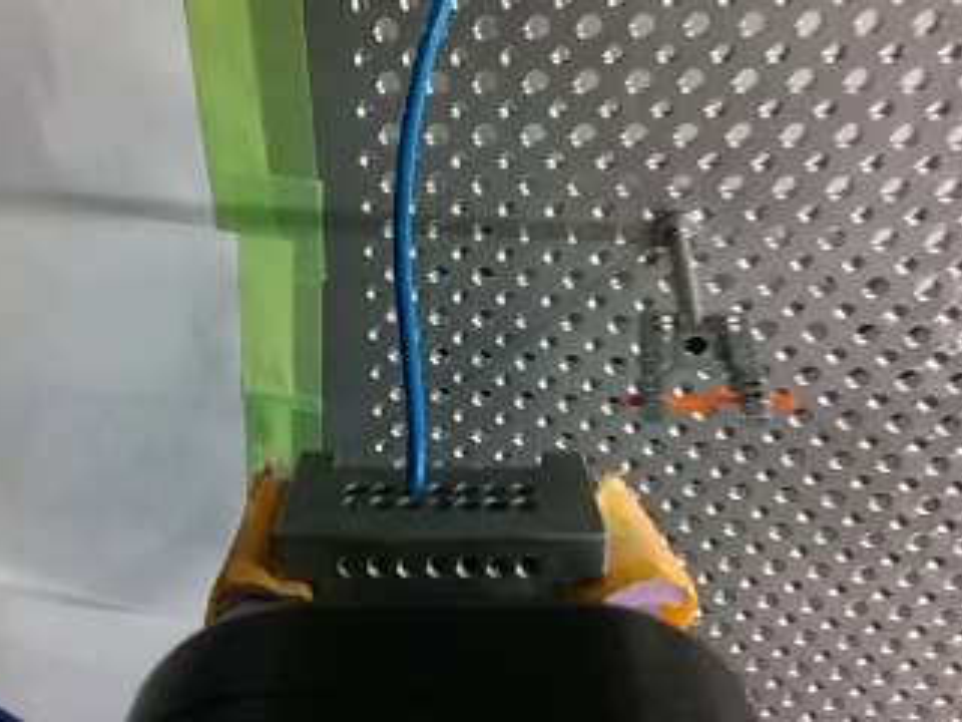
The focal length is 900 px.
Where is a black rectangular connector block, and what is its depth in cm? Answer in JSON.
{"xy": [497, 536], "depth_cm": 10.9}
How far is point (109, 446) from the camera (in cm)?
48.8
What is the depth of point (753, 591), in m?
0.442
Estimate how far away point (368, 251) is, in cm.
40.6
